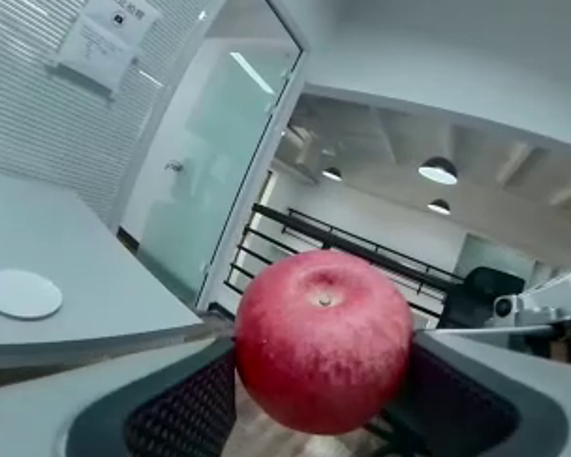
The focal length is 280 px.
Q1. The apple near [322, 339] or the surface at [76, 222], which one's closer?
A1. Looking at the surface at [76, 222] and the apple near [322, 339], what sits nearer the lens is the apple near [322, 339].

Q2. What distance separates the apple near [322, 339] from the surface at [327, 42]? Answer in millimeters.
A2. A straight line from the apple near [322, 339] to the surface at [327, 42] would be 2794 millimeters long.

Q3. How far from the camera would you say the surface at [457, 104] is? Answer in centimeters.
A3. The surface at [457, 104] is at a depth of 164 centimeters.

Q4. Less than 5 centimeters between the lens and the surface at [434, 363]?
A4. no

